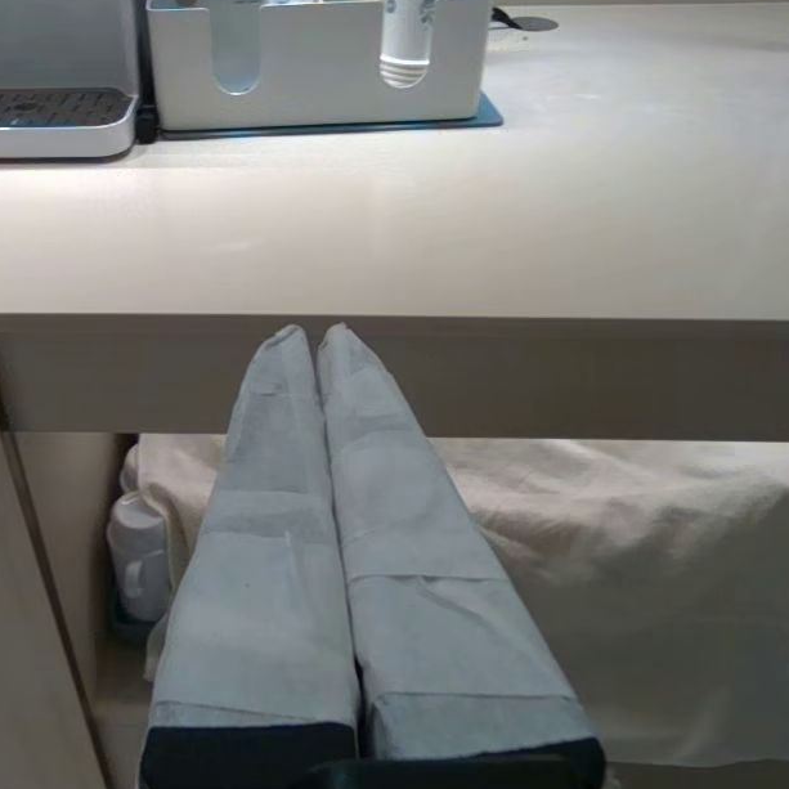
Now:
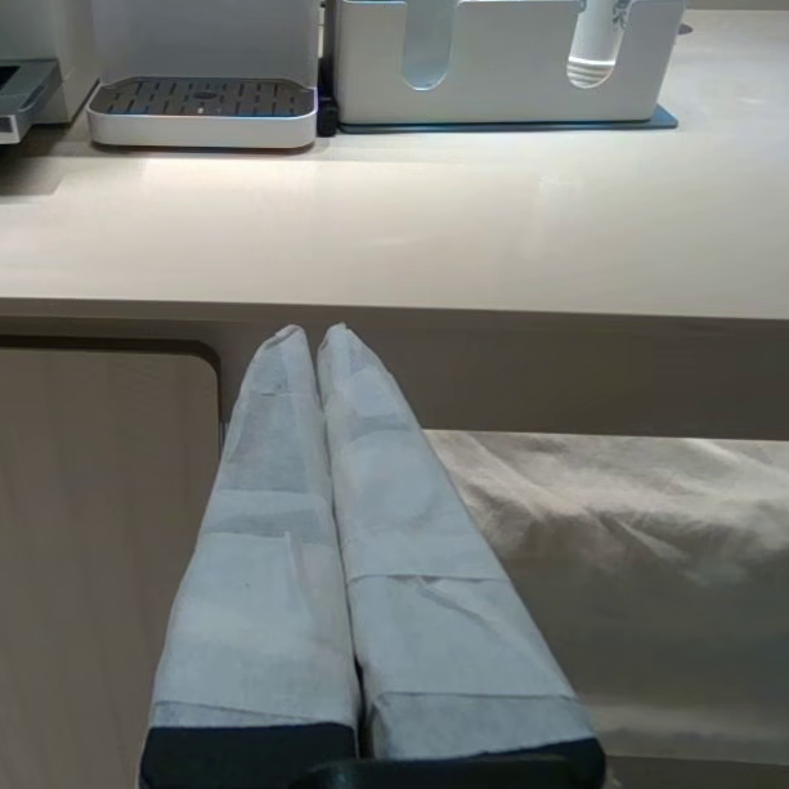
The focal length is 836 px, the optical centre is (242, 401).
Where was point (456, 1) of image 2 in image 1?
[260, 6]
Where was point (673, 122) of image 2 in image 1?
[499, 120]
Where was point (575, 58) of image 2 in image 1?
[388, 58]
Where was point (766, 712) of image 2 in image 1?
[626, 710]
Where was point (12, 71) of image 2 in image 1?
out of view
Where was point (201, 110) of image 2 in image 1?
[16, 121]
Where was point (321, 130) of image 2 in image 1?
[139, 138]
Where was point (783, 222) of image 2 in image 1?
[569, 218]
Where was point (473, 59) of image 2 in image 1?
[285, 64]
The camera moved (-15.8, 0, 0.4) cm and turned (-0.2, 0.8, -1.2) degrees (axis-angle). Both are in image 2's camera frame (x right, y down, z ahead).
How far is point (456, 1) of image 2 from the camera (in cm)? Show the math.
Same point in image 1: (260, 6)
Lens distortion: small
With the camera's turn undone = (260, 6) rotated by (0.2, -0.8, 1.2) degrees = (257, 3)
Parallax in x = 257 - 456 = -199 px
Pixels from centre = 257 - 242 = 15 px
Depth = (focal length × move right - pixels from centre × move ahead) / parallax = (836 × (-15.8) - 15 × 0.4) / (-199) = (-13208.8 - 6) / (-199) = -13214.8 / (-199) = 66.4 cm
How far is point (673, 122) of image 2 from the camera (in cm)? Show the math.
Same point in image 1: (499, 120)
Lens distortion: small
With the camera's turn undone = (499, 120) rotated by (0.2, -0.8, 1.2) degrees = (492, 123)
Parallax in x = 492 - 673 = -181 px
Pixels from centre = 492 - 242 = 250 px
Depth = (focal length × move right - pixels from centre × move ahead) / parallax = (836 × (-15.8) - 250 × 0.4) / (-181) = (-13208.8 - 100) / (-181) = -13308.8 / (-181) = 73.5 cm
